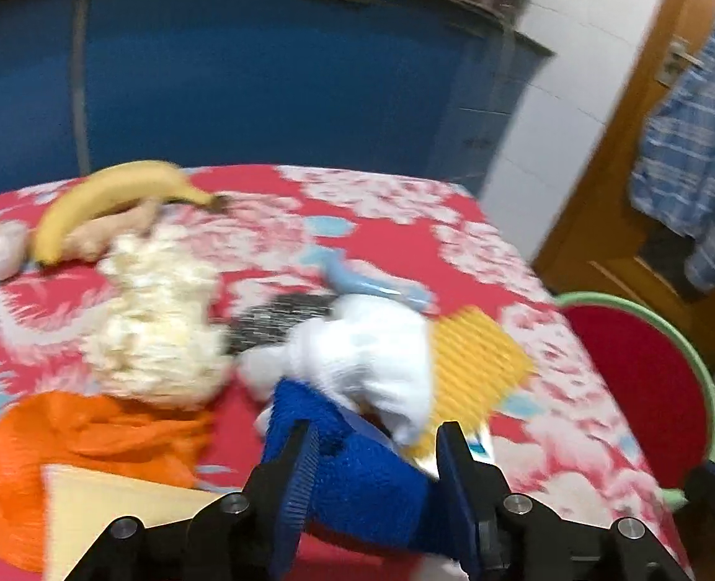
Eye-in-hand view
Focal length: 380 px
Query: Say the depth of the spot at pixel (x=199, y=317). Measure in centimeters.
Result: 16.2 cm
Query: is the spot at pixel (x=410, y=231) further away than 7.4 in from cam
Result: yes
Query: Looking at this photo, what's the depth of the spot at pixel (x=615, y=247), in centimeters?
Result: 104.1 cm
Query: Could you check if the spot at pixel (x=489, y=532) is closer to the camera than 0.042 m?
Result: no
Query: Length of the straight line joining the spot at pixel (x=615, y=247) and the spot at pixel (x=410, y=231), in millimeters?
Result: 1073 mm
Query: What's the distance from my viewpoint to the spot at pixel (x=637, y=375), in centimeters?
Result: 36.8 cm
